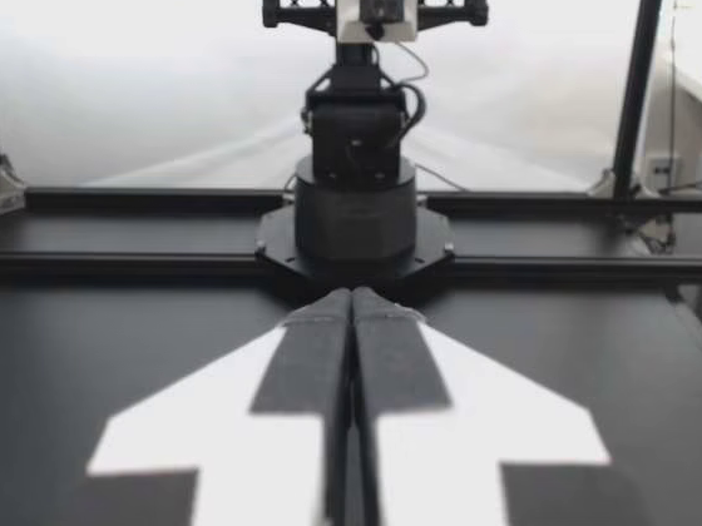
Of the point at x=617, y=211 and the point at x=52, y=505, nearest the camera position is the point at x=52, y=505.
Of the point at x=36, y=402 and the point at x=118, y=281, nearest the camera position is the point at x=36, y=402.
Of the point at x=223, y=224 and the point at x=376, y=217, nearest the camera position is the point at x=376, y=217.
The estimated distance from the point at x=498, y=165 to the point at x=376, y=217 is 31 cm.
